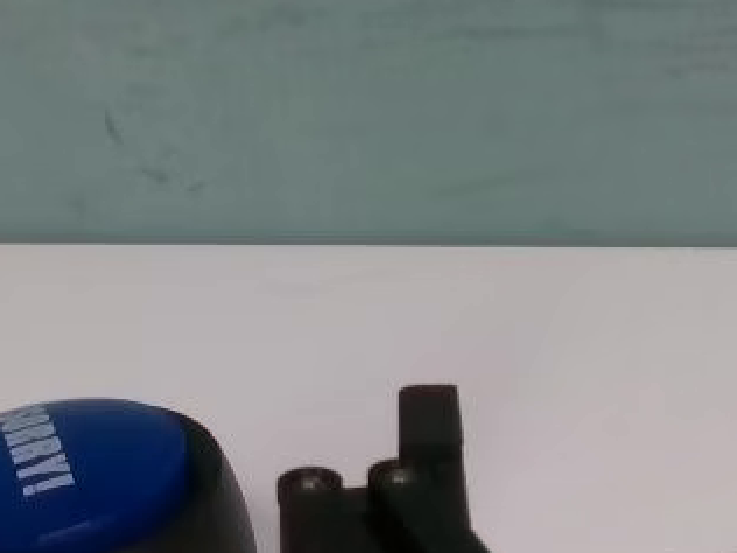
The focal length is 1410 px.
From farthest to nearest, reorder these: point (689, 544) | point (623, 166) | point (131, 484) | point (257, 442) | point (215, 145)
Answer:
point (215, 145), point (623, 166), point (257, 442), point (689, 544), point (131, 484)

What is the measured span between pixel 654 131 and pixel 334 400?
15.4cm

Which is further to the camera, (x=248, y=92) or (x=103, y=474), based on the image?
(x=248, y=92)

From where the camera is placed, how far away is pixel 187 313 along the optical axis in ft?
1.58

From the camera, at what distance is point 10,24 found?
533mm

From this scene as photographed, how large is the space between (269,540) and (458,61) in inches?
8.18

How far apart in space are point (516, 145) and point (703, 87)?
6.7 cm

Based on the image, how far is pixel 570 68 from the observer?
1.571ft

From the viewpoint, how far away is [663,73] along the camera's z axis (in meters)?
0.47

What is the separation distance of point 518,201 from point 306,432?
0.15 meters

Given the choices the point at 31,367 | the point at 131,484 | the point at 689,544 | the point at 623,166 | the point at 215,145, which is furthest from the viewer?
the point at 215,145

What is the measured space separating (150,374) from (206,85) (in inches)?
5.07

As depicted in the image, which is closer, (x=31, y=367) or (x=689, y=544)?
(x=689, y=544)

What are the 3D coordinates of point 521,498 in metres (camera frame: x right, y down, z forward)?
(0.038, 0.055, 0.352)

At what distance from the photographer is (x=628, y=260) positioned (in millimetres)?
483

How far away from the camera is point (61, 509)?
0.29m

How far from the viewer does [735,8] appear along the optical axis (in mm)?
456

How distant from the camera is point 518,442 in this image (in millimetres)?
377

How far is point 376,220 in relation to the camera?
52.2 cm

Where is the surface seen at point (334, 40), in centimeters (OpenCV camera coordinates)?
(-1.2, -8.4, 49.9)

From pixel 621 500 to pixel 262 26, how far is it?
23.6 cm

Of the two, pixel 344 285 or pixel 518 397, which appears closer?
pixel 518 397

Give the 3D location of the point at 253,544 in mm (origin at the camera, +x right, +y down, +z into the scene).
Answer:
(-27, 62, 329)
